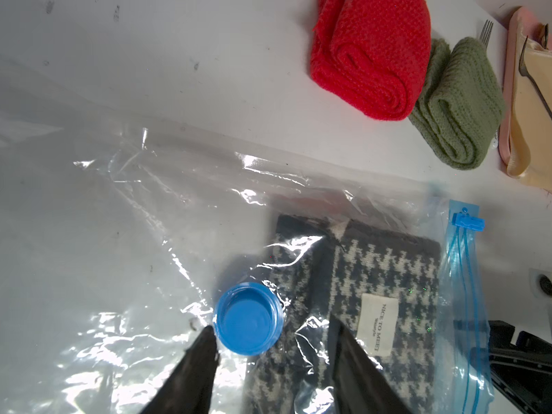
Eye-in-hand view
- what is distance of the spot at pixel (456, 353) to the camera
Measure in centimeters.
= 23.9
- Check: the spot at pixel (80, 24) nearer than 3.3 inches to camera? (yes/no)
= No.
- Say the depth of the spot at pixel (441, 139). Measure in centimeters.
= 28.3
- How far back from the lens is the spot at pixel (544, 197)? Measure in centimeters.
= 41.7
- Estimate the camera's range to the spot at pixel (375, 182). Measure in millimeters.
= 264
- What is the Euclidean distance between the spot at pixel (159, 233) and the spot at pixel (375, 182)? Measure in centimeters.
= 22.4
